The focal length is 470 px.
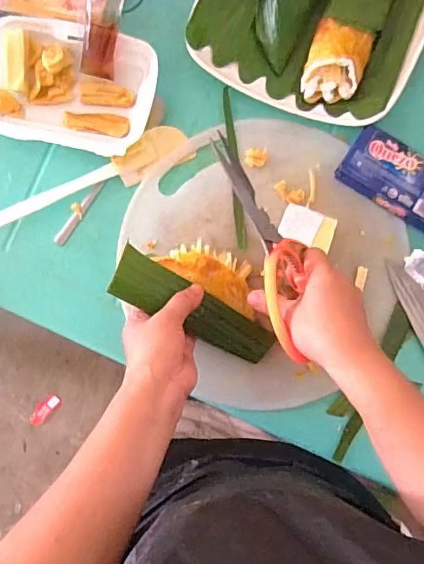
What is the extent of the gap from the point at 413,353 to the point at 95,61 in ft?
1.505

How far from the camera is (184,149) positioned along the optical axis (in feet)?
1.721

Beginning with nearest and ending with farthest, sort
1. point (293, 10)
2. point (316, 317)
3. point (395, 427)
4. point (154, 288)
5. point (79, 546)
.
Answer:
1. point (79, 546)
2. point (395, 427)
3. point (316, 317)
4. point (154, 288)
5. point (293, 10)

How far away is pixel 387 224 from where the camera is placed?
20.13 inches

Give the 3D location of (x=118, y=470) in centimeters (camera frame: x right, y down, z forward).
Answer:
(-7.0, 14.2, 34.5)

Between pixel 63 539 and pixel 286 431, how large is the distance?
268mm

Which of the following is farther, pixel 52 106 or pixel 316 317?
pixel 52 106

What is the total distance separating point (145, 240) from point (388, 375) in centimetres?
28.8

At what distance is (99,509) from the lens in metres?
0.325

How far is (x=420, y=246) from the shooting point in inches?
20.05

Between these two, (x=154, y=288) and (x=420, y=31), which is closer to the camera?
(x=154, y=288)

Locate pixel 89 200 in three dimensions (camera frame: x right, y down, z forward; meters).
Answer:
(-0.136, -0.089, 0.531)

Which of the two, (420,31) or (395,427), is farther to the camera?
(420,31)

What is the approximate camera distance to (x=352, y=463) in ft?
1.612

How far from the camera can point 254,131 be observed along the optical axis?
1.725ft

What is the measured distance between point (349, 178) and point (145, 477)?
0.350 m

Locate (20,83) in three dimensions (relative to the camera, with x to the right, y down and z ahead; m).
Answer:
(-0.207, -0.212, 0.524)

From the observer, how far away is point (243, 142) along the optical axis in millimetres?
527

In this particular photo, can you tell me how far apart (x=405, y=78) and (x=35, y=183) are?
410 mm

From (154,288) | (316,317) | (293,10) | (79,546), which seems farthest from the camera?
(293,10)

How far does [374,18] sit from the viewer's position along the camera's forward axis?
1.672 feet

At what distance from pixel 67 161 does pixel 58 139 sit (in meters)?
0.024

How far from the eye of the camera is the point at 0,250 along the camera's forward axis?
20.77 inches
